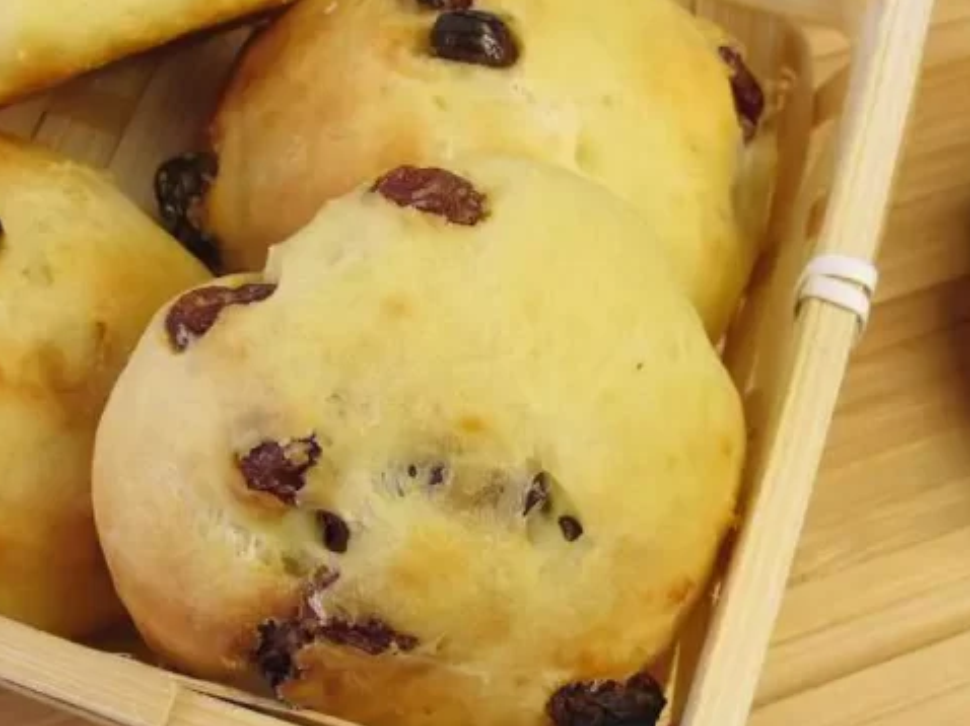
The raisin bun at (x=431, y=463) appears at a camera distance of 25.0 cm.
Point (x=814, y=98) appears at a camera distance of 31.9 cm.
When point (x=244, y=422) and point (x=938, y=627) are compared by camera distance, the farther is point (x=938, y=627).
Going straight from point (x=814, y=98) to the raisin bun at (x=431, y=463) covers 9.8 cm.
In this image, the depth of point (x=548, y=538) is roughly 25.4 cm.
